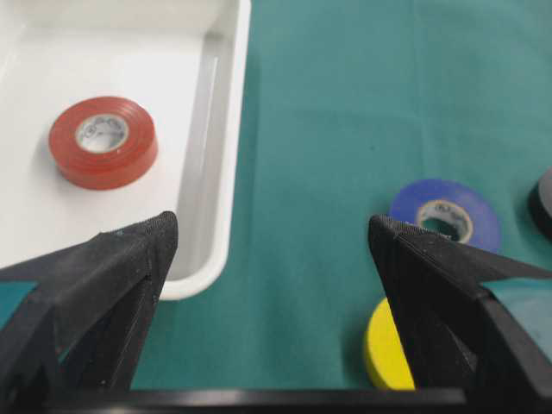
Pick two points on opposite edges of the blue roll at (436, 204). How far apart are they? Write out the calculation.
Actual size ≈ 6.9 cm
Edge pixels: (400, 191), (499, 227)
Size in pixels = √((499 - 400)² + (227 - 191)²) = 105 px
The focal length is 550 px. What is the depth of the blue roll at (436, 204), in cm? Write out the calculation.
Distance from the camera = focal length × actual size / size in pixels = 550 × 6.9 / 105 = 36.1 cm
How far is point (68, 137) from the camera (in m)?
0.390
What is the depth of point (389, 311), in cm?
33.0
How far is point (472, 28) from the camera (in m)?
0.508
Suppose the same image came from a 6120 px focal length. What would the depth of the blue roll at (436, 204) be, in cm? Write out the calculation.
Distance from the camera = focal length × actual size / size in pixels = 6120 × 6.9 / 105 = 402.2 cm
